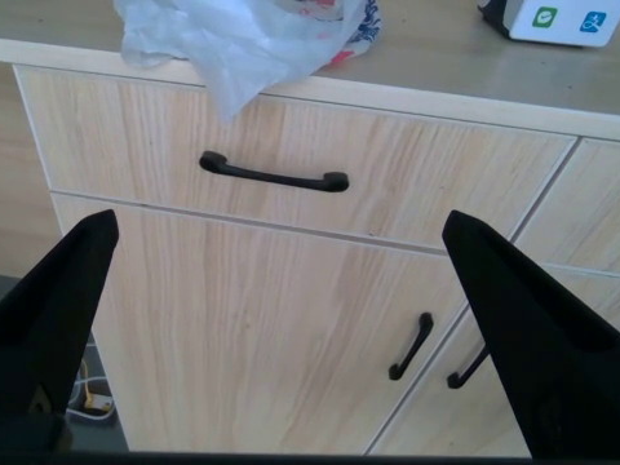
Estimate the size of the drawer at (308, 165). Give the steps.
Actual size ≈ 43.2 cm
Endpoints: (35, 129), (537, 196)
Size in the image = √((537 − 35)² + (196 − 129)²) = 506 px
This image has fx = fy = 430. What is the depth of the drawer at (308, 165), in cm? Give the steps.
Depth = focal length × actual size ÷ size in the image = 430 × 43.2 ÷ 506 = 36.7 cm
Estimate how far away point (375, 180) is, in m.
0.360
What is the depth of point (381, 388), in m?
0.573
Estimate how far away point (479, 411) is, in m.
0.580
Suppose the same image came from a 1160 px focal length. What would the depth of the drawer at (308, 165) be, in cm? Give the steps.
Depth = focal length × actual size ÷ size in the image = 1160 × 43.2 ÷ 506 = 99.0 cm
